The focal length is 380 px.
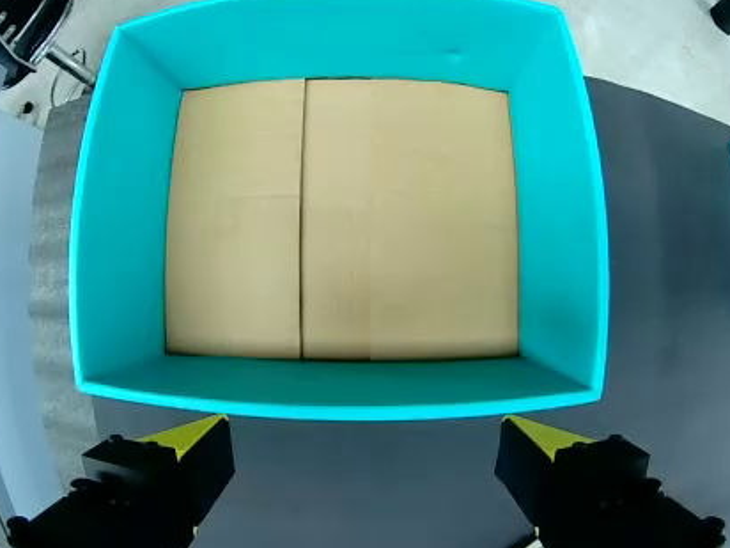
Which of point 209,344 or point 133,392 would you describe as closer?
point 133,392

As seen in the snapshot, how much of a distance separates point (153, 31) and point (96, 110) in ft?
0.286

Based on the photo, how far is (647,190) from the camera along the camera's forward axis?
0.350m

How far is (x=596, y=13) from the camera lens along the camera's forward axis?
0.650 metres

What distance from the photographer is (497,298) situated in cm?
34.4

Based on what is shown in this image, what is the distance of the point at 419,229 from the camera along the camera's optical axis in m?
0.345

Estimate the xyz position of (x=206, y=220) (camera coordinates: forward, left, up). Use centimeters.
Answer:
(34.3, 15.6, 5.3)

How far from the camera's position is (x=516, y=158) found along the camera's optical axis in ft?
1.128

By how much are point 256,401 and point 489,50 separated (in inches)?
13.39

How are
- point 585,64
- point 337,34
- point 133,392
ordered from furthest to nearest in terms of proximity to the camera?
point 585,64
point 337,34
point 133,392

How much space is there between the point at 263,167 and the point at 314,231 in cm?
8.2

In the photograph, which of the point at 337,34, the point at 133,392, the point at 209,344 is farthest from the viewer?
the point at 209,344

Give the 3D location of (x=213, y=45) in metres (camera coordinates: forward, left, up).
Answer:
(0.271, 0.136, 0.206)

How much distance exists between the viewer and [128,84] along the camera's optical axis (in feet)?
0.808

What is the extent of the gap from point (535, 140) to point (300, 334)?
0.279 metres

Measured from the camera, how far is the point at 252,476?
343mm

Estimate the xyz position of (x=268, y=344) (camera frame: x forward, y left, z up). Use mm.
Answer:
(339, 90, -66)

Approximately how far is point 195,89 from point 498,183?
33.7 centimetres

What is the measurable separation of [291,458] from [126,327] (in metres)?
0.205

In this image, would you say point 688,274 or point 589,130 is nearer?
point 589,130

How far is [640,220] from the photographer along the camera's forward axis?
1.144 ft

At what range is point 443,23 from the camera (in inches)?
9.98

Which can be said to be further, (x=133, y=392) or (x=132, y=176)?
(x=132, y=176)
